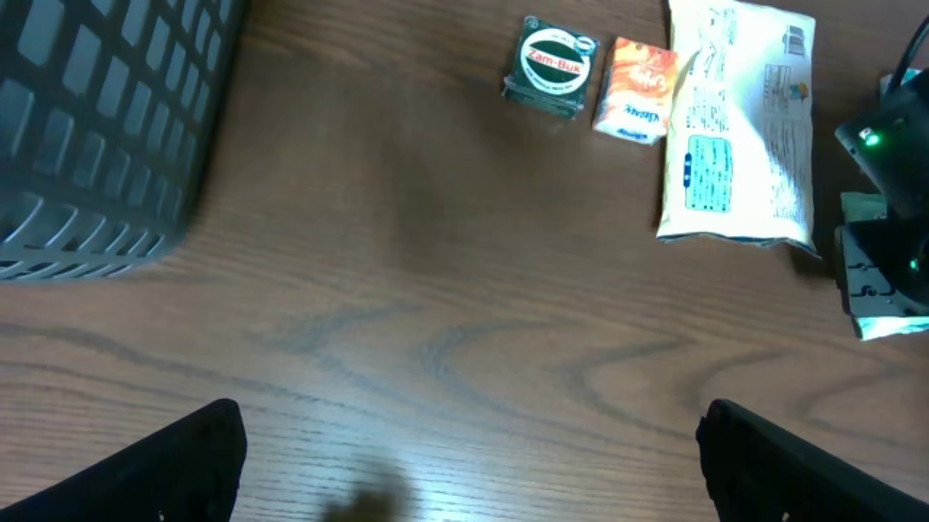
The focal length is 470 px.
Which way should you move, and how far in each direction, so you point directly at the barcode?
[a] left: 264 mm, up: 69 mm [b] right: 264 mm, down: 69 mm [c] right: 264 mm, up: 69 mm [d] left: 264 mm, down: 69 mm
[c] right: 264 mm, up: 69 mm
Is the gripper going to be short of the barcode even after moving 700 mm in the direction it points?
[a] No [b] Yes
[a] No
